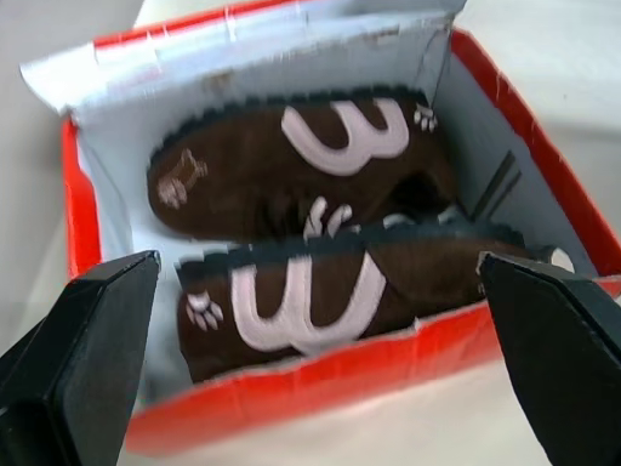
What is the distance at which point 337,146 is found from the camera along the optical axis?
0.23m

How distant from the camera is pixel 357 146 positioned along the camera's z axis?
0.772 ft

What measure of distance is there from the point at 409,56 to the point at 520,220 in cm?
9.9

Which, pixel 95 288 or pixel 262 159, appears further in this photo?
pixel 262 159

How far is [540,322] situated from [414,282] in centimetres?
11.1

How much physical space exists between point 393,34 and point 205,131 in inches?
4.10

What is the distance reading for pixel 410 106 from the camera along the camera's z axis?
24.7 cm

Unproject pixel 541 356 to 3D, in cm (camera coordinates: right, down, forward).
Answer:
(3.9, 2.1, 8.2)

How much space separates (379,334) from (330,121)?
0.344 ft

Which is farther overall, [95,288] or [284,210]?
[284,210]

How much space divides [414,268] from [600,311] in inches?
4.77

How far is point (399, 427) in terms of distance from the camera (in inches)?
8.96

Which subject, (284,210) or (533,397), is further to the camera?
(284,210)

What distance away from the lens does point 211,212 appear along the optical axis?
255 millimetres

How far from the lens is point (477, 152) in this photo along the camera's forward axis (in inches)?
9.66

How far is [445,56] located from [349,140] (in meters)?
0.07

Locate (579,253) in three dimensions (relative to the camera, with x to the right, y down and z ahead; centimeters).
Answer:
(10.4, 0.8, 18.9)

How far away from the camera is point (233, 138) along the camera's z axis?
236 mm

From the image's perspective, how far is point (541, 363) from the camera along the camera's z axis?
0.08 meters

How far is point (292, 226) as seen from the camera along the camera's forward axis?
0.25 meters

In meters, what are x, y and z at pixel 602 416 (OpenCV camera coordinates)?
(0.040, 0.026, 0.067)
